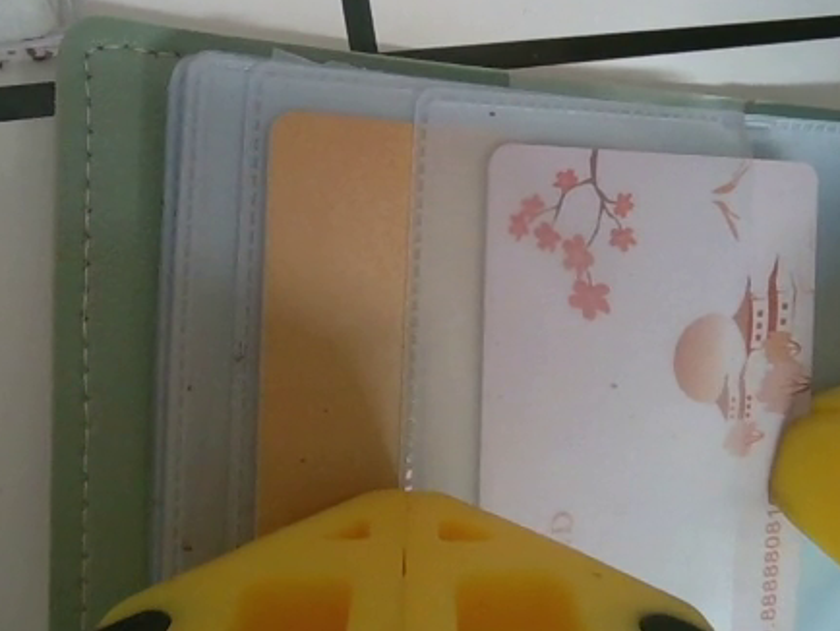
the white card at (x=651, y=343) lateral side vs the fingertips: Right
end effector approach offset of the gold card at (x=337, y=306): 0.4 in
the white card at (x=651, y=343) forward distance from tips along the approach axis: 0.8 in
gripper move to the card holder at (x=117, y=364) (L/R, U/D, F/B): 1.3 in to the left / 0.9 in up / 0.1 in forward
planar fingertip move to the gold card at (x=337, y=306): 0.3 in to the left / 1.0 in up
